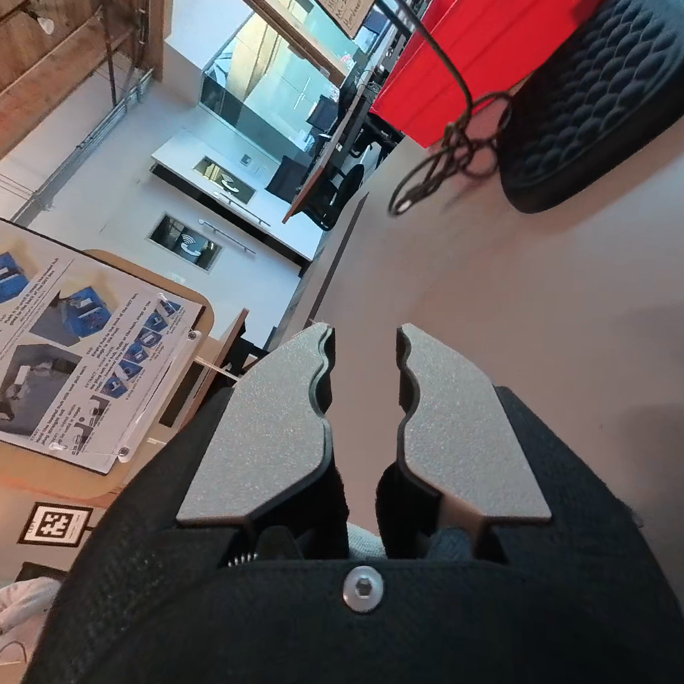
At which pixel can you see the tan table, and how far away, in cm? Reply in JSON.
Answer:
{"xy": [555, 343], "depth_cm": 17.1}

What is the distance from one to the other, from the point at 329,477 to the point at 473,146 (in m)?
0.425

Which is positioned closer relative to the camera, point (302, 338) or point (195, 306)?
point (302, 338)

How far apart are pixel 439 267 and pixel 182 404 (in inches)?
94.43

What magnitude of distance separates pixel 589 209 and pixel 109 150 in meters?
5.877

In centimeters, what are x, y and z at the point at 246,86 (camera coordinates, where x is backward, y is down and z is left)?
(-513.5, -361.2, 132.4)

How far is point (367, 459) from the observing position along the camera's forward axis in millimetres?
269

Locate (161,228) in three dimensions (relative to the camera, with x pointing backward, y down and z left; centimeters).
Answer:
(-474.4, -146.5, 232.7)

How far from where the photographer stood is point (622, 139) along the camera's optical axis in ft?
0.606

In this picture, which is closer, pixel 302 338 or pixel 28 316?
pixel 302 338

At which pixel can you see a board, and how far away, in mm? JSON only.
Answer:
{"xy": [61, 343], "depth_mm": 535}

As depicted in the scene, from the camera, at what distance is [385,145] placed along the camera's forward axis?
317.5 cm

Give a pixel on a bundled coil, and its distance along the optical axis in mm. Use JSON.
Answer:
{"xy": [458, 153], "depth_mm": 417}

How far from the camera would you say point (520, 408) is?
8.3 cm

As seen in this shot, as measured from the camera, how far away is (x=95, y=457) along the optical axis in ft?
1.654

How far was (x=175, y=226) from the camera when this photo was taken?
483.5 cm

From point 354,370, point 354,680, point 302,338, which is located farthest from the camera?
point 354,370

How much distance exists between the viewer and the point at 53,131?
4341 mm

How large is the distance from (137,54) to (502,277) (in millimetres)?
6503

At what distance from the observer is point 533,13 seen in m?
0.299

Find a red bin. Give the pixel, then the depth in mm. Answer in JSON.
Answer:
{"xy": [489, 34], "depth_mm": 332}
